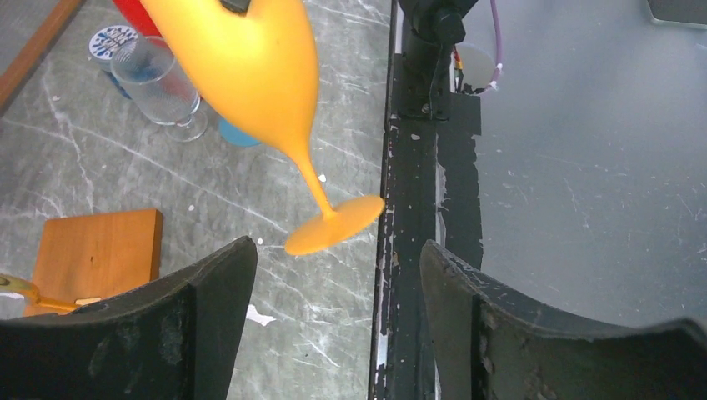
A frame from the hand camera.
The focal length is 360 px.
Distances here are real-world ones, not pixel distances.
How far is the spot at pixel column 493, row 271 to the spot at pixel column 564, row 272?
3.2 in
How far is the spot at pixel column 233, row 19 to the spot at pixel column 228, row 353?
5.9 in
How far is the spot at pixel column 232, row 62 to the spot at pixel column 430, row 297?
5.8 in
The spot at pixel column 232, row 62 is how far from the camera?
7.1 in
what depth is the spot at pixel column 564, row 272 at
15.9 in
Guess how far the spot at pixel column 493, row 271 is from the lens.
15.7 in
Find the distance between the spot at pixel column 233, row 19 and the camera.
6.8 in
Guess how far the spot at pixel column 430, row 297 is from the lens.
5.1 in
